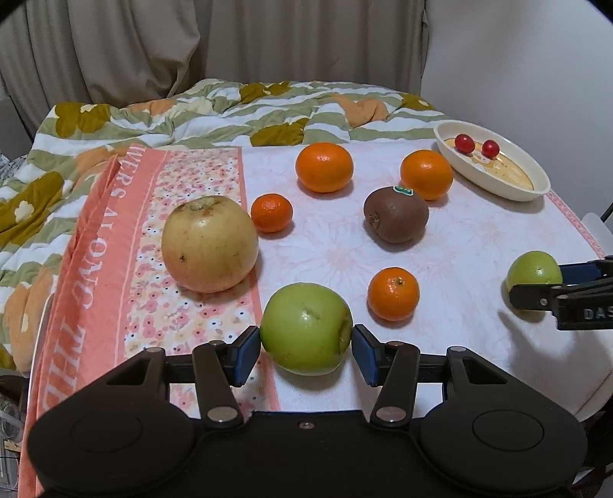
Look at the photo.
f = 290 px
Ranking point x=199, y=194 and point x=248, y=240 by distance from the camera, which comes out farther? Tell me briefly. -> Ranking point x=199, y=194 and point x=248, y=240 by depth, the farther comes out as point x=199, y=194.
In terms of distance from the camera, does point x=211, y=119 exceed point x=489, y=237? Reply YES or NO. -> YES
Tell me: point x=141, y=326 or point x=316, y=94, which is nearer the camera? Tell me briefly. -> Of point x=141, y=326 and point x=316, y=94, the lower depth value goes to point x=141, y=326.
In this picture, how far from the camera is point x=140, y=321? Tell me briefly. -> The camera sees point x=140, y=321 at a depth of 19.0 centimeters.
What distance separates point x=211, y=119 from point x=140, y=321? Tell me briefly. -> The actual distance between point x=211, y=119 and point x=140, y=321 is close to 77.0 centimeters.
